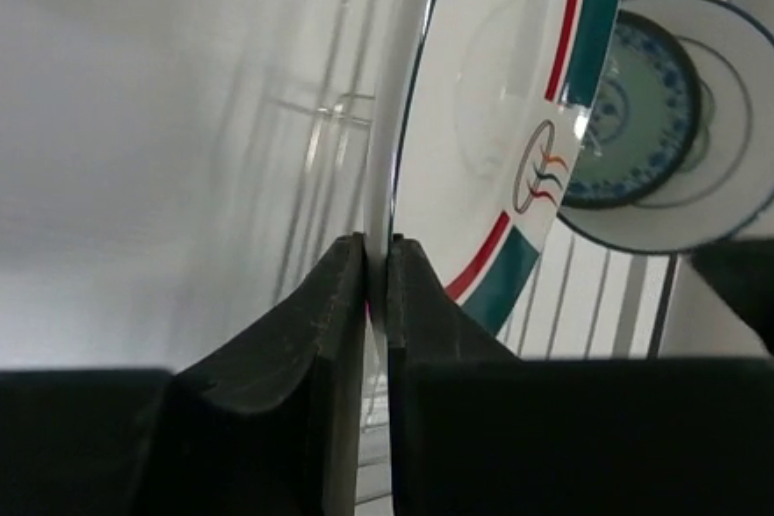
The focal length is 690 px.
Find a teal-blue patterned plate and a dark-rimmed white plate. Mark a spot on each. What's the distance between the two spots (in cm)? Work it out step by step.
Teal-blue patterned plate: pixel (639, 107), depth ≈ 50.2 cm
Dark-rimmed white plate: pixel (753, 116), depth ≈ 48.6 cm
Difference across the image ≈ 7.7 cm
Depth difference = 50.2 − 48.6 = 1.6 cm
Straight-line distance = √(difference across the image² + depth difference²) = √(7.7² + 1.6²) = 7.9 cm
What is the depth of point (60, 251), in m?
0.30
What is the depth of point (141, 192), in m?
0.33
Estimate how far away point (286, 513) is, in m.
0.06
